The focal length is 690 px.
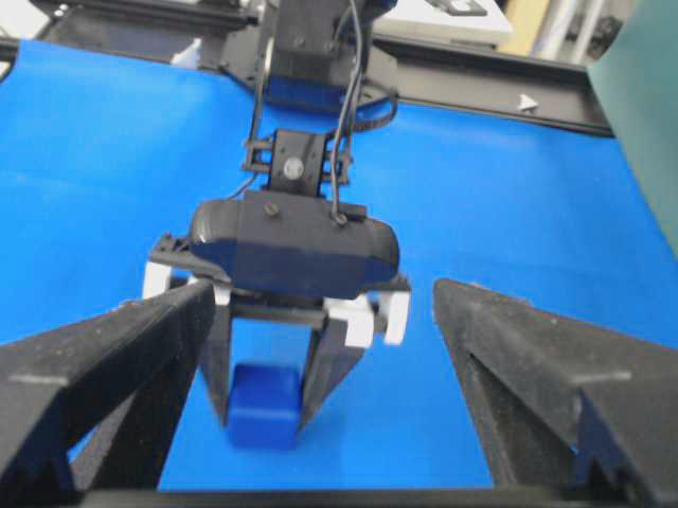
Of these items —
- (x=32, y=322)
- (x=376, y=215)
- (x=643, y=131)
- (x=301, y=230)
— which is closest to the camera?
(x=301, y=230)

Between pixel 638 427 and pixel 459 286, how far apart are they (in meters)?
0.067

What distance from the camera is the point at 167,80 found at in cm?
73.0

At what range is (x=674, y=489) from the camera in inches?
3.04

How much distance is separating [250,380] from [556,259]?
1.119 feet

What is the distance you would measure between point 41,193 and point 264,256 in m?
0.369

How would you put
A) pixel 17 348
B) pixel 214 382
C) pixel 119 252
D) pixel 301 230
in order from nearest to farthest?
pixel 17 348
pixel 301 230
pixel 214 382
pixel 119 252

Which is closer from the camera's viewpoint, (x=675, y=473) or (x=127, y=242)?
(x=675, y=473)

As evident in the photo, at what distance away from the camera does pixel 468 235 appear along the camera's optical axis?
24.41 inches

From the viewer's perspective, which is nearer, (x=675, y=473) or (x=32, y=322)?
(x=675, y=473)

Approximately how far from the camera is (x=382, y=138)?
718 millimetres

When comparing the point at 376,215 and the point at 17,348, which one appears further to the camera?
the point at 376,215

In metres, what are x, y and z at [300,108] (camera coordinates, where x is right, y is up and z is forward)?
(-0.036, 0.164, 0.729)

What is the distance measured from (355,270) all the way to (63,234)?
34.1 centimetres

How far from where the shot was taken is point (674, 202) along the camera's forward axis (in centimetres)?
66.6

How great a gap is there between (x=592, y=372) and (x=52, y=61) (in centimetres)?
74.5

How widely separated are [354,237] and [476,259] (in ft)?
1.126

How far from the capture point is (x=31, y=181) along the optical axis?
57.4 centimetres

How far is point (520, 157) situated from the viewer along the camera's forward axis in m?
0.732

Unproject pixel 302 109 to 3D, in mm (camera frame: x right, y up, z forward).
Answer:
(-34, 163, 730)

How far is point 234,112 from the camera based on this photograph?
708mm

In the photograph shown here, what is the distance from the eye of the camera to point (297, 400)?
1.261 ft

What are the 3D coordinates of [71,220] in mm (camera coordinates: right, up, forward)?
(-209, 34, 547)
